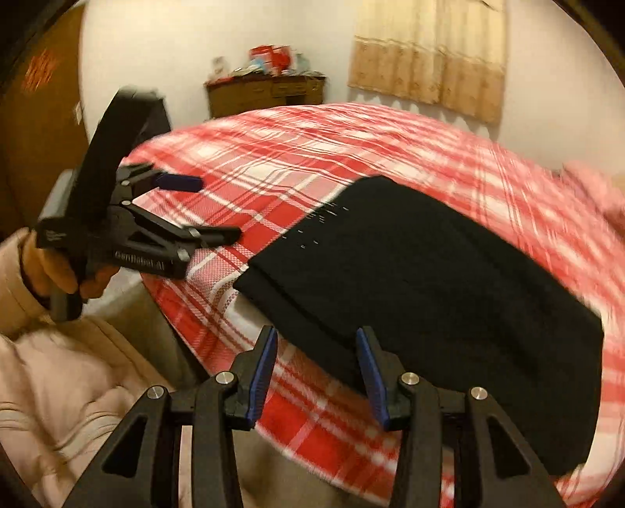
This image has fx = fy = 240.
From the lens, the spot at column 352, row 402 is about 0.141 m away.
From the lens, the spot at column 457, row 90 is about 1.392 m away.
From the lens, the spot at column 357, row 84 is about 1.909 m away.
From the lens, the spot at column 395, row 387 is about 0.072 m away.
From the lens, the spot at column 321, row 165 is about 0.340 m away.
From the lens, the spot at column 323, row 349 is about 0.143 m away.
